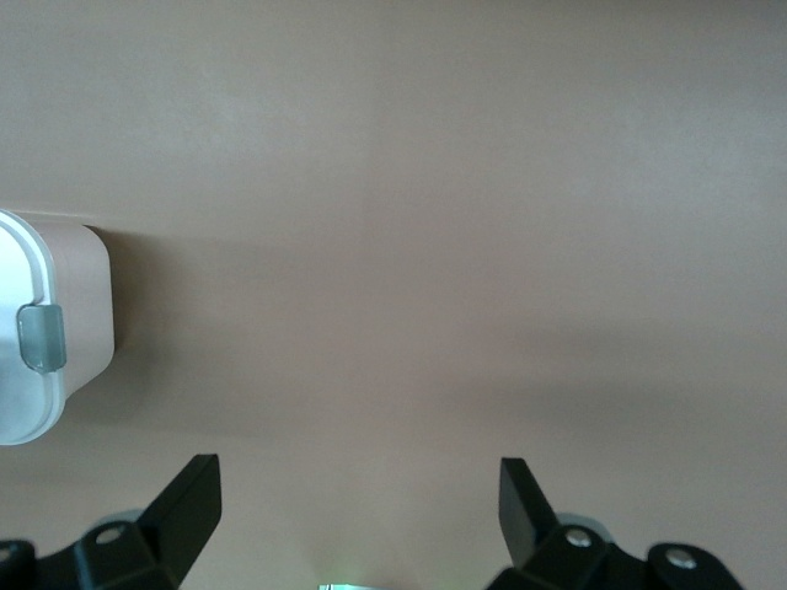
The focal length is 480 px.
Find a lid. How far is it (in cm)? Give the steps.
Position in the image: (31, 314)
Opposite edges: (33, 229), (33, 439)
Size in pixels = 439 - 229 = 210 px
Actual size ≈ 21.0 cm
Distance from the camera = focal length · actual size / size in pixels = 480 · 21.0 / 210 = 48.0 cm
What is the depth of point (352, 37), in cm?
53.2
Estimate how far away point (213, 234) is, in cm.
57.9
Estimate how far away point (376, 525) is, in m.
0.652
